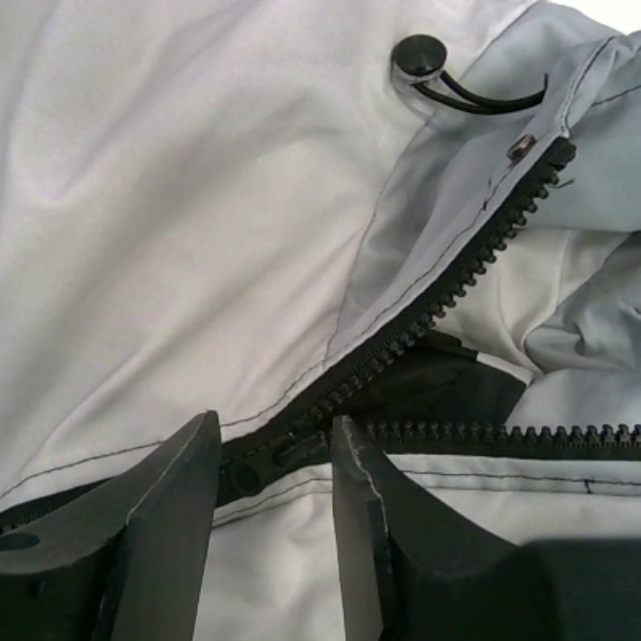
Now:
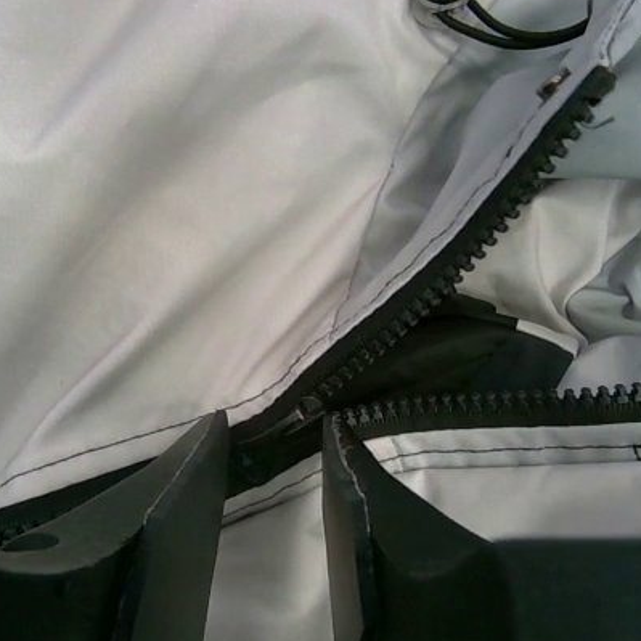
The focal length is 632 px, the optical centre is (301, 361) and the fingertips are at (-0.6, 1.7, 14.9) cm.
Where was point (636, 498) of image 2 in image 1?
[583, 527]
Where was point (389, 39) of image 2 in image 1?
[371, 106]
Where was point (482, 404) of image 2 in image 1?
[453, 433]
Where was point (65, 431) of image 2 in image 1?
[74, 439]
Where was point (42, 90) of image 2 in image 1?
[69, 147]
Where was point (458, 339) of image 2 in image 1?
[425, 368]
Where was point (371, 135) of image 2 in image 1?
[355, 188]
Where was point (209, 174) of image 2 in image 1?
[209, 218]
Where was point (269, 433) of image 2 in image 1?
[262, 451]
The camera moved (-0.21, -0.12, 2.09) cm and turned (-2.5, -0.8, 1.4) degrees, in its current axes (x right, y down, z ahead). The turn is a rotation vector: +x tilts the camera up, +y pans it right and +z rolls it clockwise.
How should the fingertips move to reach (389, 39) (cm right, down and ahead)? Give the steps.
Match in image 1: (371, 106)
Lens distortion: small
With the camera's turn undone = (371, 106) rotated by (2.5, 0.8, -1.4) degrees = (375, 71)
Parallax in y = 71 − 39 = 32 px
Pixels from centre = 71 − 361 = -290 px
Depth = (focal length × move down − pixels from centre × move ahead) ÷ parallax = (632 × (-0.12) − (-290) × 2.09) ÷ 32 = (-75.84 − (-606.1)) ÷ 32 = 530.26 ÷ 32 = 16.6 cm
Right of the camera ≈ 2.4 cm
Down from the camera ≈ -8.6 cm
From the fingertips = (right, down, depth) − fingertips = (2.4, -8.6, 16.6) − (-0.6, 1.7, 14.9) = (3.0, -10.3, 1.7) cm
Would the fingertips close on that exact spot? no
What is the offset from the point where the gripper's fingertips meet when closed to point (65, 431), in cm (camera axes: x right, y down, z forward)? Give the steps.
Match in image 1: (74, 439)
Lens distortion: small
With the camera's turn undone = (74, 439) rotated by (2.5, 0.8, -1.4) degrees = (87, 416)
Parallax in x = 87 − 65 = 22 px
Pixels from centre = 87 − 301 = -214 px
Depth = (focal length × move right − pixels from centre × move ahead) ÷ parallax = (632 × (-0.21) − (-214) × 2.09) ÷ 22 = (-132.72 − (-447.26)) ÷ 22 = 314.54 ÷ 22 = 14.3 cm
Right of the camera = (x − centre x) × depth ÷ focal length = (65 − 301) × 14.3 ÷ 632 = -5.3 cm
Down from the camera = (y − centre y) × depth ÷ focal length = (431 − 361) × 14.3 ÷ 632 = 1.6 cm
From the fingertips = (right, down, depth) − fingertips = (-5.3, 1.6, 14.3) − (-0.6, 1.7, 14.9) = (-4.7, -0.1, -0.6) cm
Would the fingertips close on that exact spot? maybe
